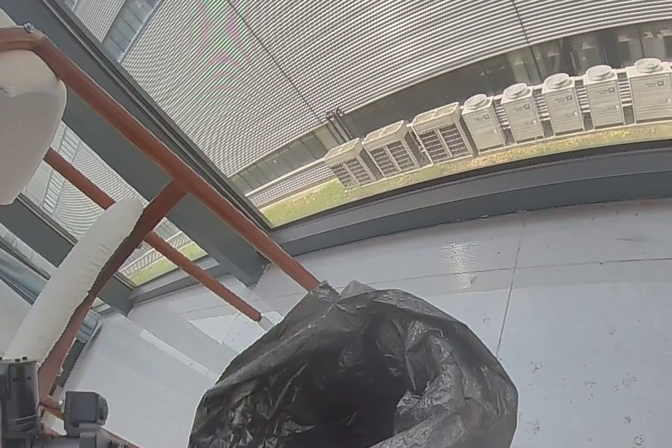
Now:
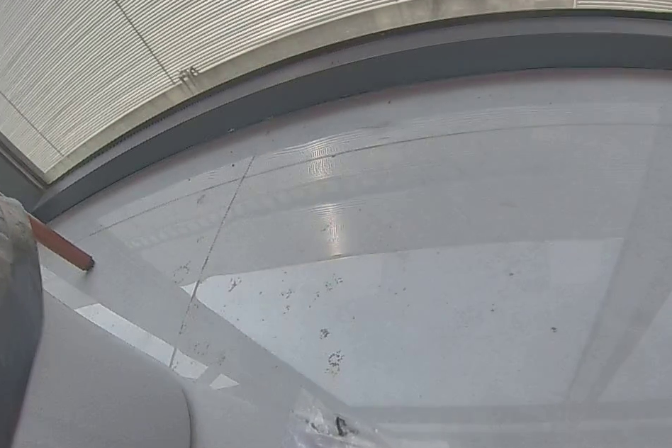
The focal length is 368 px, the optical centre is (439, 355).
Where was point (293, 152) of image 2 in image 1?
[558, 250]
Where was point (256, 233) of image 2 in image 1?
[545, 323]
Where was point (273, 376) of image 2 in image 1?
[587, 445]
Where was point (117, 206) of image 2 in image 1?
[365, 267]
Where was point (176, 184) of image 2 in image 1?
[436, 259]
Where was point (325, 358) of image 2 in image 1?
[630, 435]
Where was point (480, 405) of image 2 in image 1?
out of view
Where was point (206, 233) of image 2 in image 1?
[490, 314]
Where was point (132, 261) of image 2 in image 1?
hidden
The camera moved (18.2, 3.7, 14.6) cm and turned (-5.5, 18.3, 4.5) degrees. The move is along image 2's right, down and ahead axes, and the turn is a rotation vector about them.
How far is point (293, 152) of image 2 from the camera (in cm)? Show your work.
In image 1: (558, 250)
Lens distortion: too large to triangulate
Depth by eye ≈ 42.5 cm
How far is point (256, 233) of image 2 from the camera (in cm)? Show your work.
In image 1: (545, 323)
Lens distortion: too large to triangulate
Depth by eye ≈ 37.5 cm
